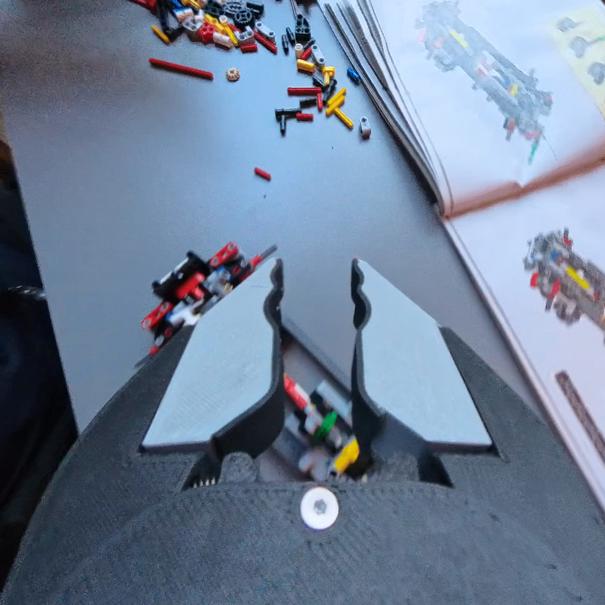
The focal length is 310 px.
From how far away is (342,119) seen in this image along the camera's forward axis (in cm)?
27.7

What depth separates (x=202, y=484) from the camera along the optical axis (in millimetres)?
64

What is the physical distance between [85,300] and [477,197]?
1.066 feet

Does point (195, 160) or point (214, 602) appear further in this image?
point (195, 160)

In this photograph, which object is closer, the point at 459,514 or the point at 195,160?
the point at 459,514

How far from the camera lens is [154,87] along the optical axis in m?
0.297

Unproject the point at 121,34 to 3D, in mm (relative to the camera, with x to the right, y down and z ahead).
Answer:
(-176, -263, 310)

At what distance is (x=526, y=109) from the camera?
0.815 feet

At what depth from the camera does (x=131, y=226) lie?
27.2 cm

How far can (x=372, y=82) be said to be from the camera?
0.889 feet

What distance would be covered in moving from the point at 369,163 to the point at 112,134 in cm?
23.4

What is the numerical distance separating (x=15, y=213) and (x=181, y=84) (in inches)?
10.60

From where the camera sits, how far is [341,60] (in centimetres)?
29.1

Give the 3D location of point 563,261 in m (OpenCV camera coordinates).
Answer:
(0.209, -0.033, 0.238)

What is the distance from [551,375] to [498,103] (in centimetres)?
22.6

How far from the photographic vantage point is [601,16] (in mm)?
245

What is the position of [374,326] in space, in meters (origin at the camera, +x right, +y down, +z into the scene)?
(0.022, 0.007, 0.094)

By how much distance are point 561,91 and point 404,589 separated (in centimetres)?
35.7

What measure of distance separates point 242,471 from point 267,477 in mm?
192

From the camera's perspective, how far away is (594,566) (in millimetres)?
46
